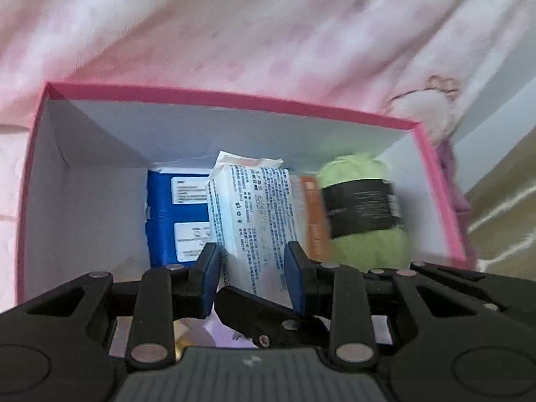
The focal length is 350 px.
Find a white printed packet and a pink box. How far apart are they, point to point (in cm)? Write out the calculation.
White printed packet: at (250, 192), depth ≈ 16.3 cm
Pink box: at (96, 137), depth ≈ 22.5 cm
Offset across the image ≈ 11.1 cm
Depth offset = 22.5 - 16.3 = 6.2 cm
Straight-line distance = √(offset across the image² + depth offset²) = √(11.1² + 6.2²) = 12.7 cm
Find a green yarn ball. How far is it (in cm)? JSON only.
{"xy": [382, 247], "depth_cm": 24.9}
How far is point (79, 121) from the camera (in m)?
0.204
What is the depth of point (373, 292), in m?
0.095
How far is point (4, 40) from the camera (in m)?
0.166
